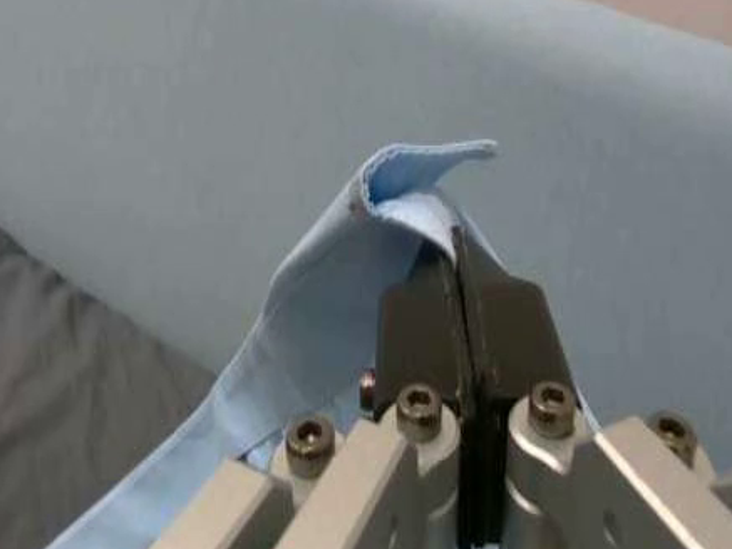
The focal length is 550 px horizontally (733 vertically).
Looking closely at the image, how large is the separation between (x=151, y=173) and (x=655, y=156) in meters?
0.500

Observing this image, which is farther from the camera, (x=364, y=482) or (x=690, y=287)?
(x=690, y=287)

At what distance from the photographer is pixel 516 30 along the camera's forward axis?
0.430 meters

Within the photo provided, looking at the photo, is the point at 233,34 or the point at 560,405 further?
the point at 233,34

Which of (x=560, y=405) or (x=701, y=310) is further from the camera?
(x=701, y=310)

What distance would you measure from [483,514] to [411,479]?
0.026 meters

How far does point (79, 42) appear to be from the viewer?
2.005 ft

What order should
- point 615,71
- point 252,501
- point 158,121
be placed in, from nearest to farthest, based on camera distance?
point 252,501
point 615,71
point 158,121

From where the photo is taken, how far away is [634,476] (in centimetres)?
7.0

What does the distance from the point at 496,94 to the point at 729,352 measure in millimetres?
240

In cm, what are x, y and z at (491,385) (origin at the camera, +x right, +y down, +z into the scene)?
(2.3, 1.5, 9.8)

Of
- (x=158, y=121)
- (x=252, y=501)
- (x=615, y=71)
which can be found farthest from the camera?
(x=158, y=121)

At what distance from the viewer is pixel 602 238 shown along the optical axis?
0.432 metres

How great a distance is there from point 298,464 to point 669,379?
43.7cm

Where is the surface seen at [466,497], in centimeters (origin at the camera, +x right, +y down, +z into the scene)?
(1.9, 3.1, 10.0)

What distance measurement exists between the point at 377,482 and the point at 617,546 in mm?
34

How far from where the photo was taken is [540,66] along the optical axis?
1.395 ft

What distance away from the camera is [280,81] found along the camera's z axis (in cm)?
51.7

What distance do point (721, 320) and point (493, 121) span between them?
0.214 m

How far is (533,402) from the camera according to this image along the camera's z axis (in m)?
0.091

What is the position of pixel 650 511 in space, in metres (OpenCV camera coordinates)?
(0.036, 0.023, 0.067)

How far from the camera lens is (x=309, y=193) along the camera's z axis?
1.747 ft

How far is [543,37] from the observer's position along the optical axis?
0.424m
